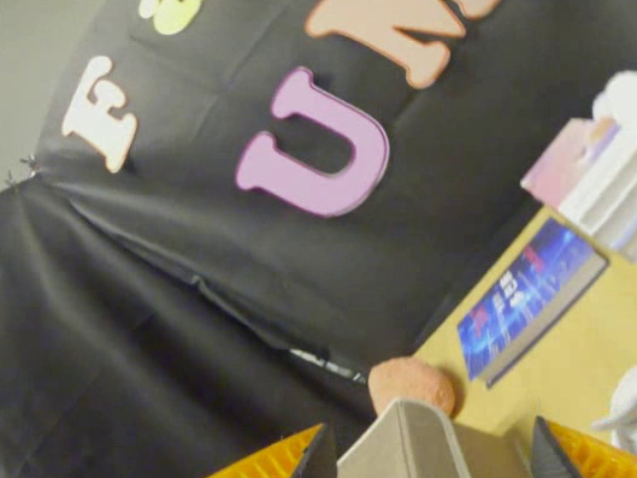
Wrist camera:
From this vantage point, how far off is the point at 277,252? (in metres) 1.007 metres.
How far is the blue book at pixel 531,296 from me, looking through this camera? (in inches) 19.5 inches.
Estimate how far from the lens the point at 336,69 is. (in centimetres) 80.1 centimetres.
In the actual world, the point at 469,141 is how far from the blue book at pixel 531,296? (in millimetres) 447 millimetres.
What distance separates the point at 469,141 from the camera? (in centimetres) 78.5 centimetres.
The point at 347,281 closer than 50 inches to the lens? Yes.
